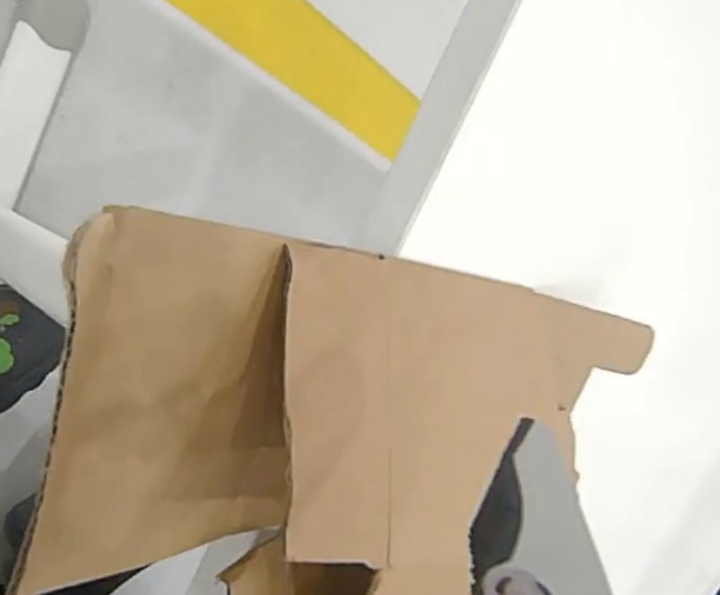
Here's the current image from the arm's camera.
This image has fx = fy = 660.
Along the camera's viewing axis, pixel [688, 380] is four hundred two millimetres out.
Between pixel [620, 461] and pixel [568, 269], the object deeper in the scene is pixel [620, 461].
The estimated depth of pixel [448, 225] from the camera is one hundred eighty-five millimetres.
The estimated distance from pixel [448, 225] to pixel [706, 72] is one hundred forty-one millimetres.
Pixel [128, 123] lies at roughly seven hundred forty-eight millimetres from the camera.
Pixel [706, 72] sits two hundred sixty-nine millimetres from the camera.
